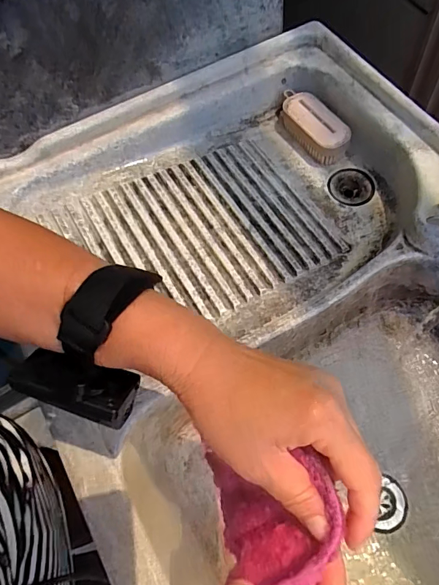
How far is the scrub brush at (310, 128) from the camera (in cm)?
62.5
